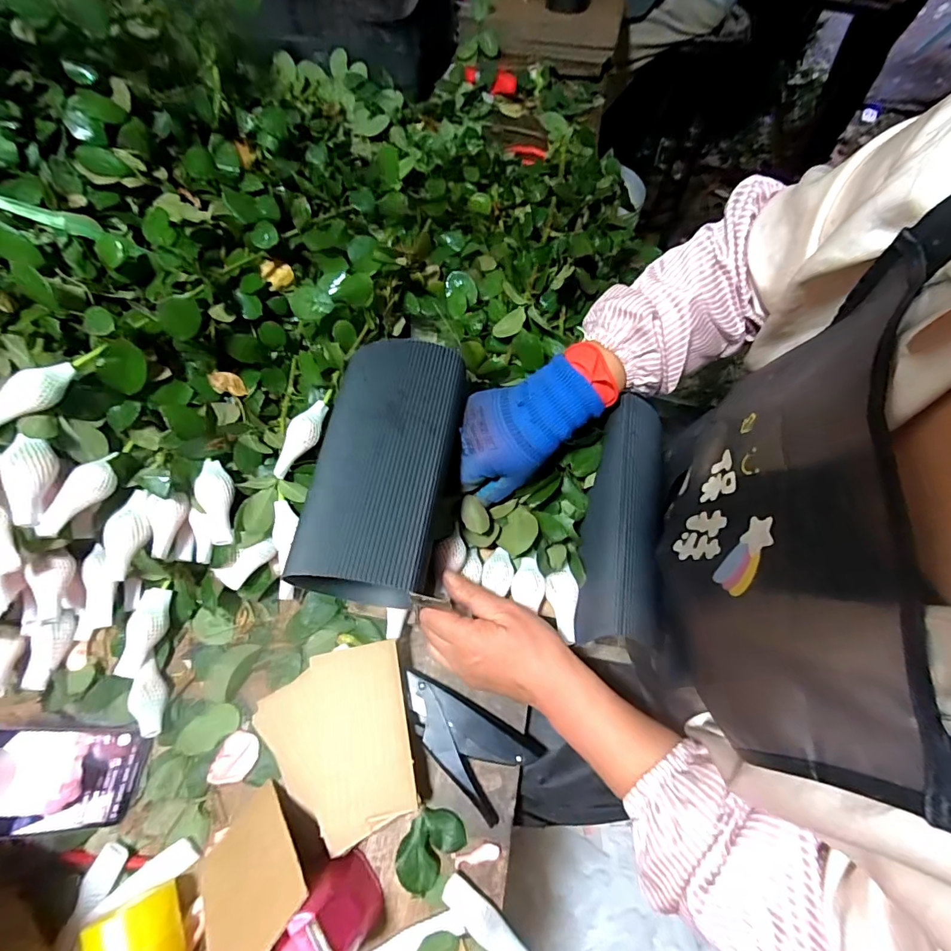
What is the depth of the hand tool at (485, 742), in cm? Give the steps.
Edge pixels: (407, 670), (537, 760)
True size parallel to the image plane ≈ 15.0 cm
Apparent size = √((537 - 407)² + (760 - 670)²) = 158 px
Focal length ≈ 470 px
Distance from the camera = focal length · true size / apparent size = 470 · 15.0 / 158 = 44.6 cm
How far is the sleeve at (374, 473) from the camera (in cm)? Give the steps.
Edge pixels: (420, 340), (353, 602)
True size parallel to the image plane ≈ 23.2 cm
Apparent size = √((420 - 353)² + (602 - 340)²) = 270 px
Distance from the camera = focal length · true size / apparent size = 470 · 23.2 / 270 = 40.4 cm
